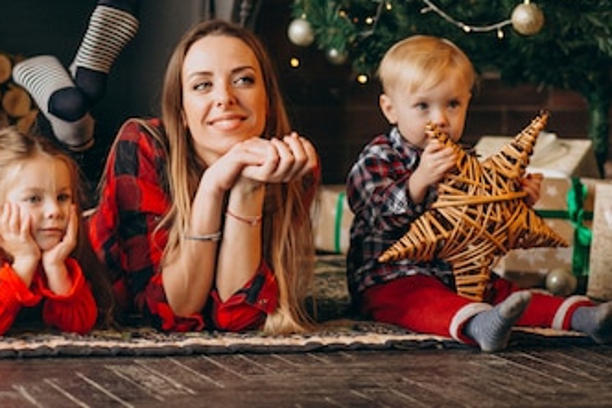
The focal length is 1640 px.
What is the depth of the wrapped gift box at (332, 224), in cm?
420.7
